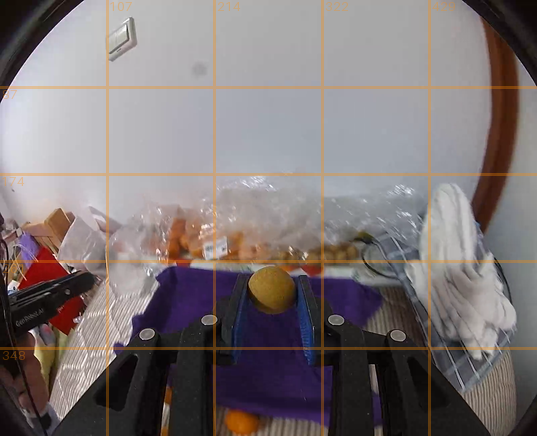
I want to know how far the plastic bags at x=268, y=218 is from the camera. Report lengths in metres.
0.384
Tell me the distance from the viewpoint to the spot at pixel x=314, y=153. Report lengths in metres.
0.357
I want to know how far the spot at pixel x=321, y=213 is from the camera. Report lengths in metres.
0.330
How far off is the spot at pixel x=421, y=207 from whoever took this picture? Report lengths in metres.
0.337
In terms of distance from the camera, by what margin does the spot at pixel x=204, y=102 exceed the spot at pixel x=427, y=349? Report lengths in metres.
0.127
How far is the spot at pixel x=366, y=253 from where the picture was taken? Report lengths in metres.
0.348
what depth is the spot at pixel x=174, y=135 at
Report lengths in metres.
0.365
